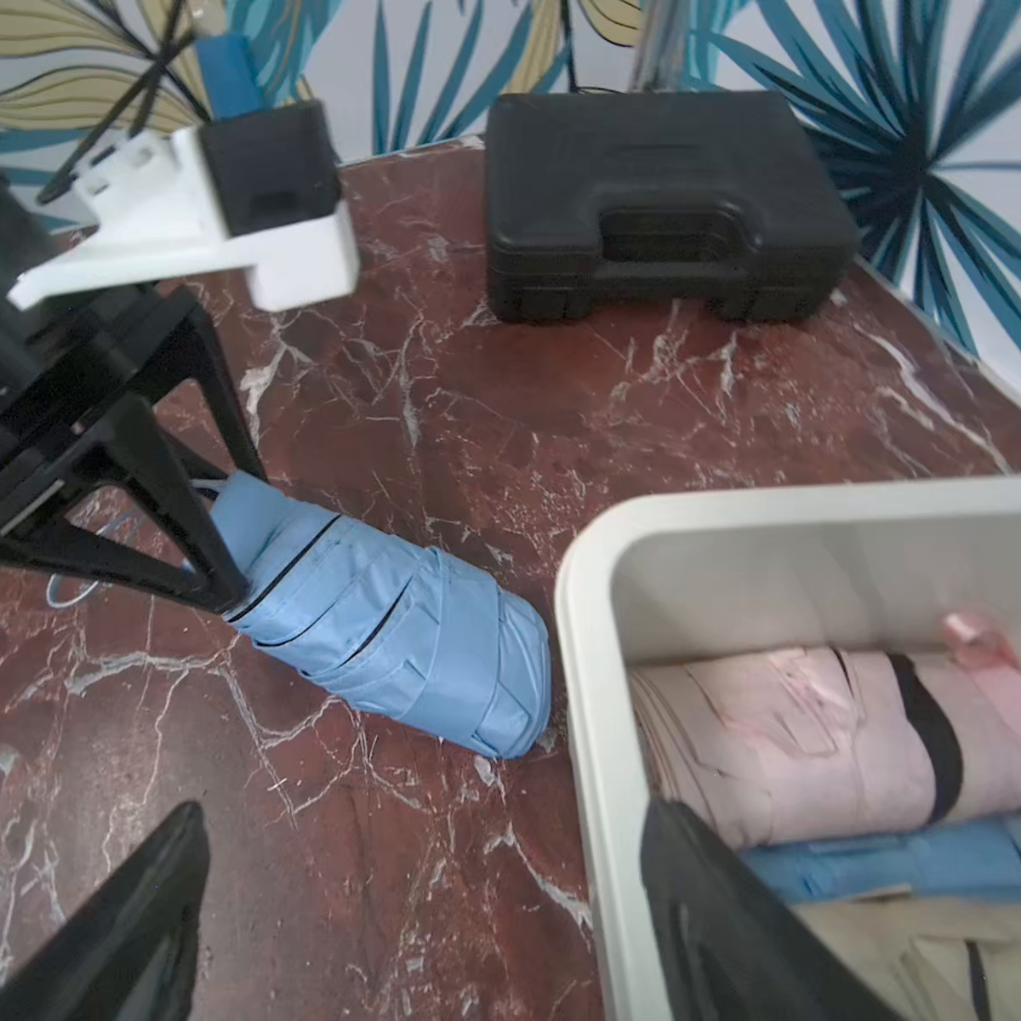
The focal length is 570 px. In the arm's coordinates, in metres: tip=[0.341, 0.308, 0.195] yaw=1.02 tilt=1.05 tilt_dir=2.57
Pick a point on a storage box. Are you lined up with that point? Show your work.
Storage box: at (664, 550)
Going straight down, the gripper lands at: (417, 883)
Gap right in the picture ≈ 0.070 m
Gap up in the picture ≈ 0.073 m
Picture right, in the arm's axes = (cos(yaw), sin(yaw)) = (cos(1.02), sin(1.02)) = (0.523, 0.852)
Picture up, in the arm's axes = (-sin(yaw), cos(yaw)) = (-0.852, 0.523)
Move = gap right × picture right + gap up × picture up = 0.070 × (0.523, 0.852) + 0.073 × (-0.852, 0.523) = (-0.026, 0.098) m
New position = tip + move = (0.341, 0.308) + (-0.026, 0.098) = (0.315, 0.406) m
Length of the move = √((-0.026)² + 0.098²) = 0.101 m
Lined up (within 0.02 m)? 0.101 ≥ 0.02, so no
